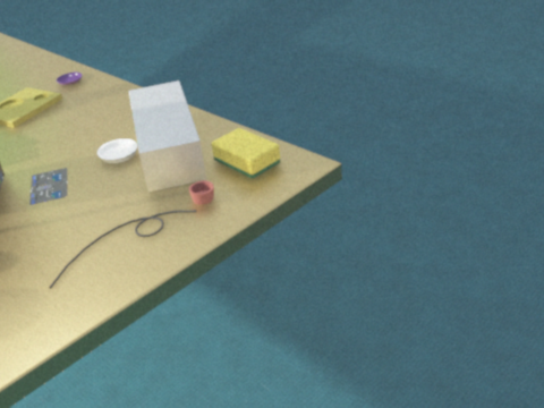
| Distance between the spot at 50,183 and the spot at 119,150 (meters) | 0.120 |
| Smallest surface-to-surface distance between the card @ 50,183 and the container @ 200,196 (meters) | 0.187 |
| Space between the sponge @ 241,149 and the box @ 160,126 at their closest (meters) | 0.019 |
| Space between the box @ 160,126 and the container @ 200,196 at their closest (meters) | 0.029 |
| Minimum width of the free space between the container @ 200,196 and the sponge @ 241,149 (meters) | 0.057 |
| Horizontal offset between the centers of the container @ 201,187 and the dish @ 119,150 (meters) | 0.205 |
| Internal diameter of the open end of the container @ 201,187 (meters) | 0.029 |
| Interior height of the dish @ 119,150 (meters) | 0.007 |
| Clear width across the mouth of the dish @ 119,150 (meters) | 0.055 |
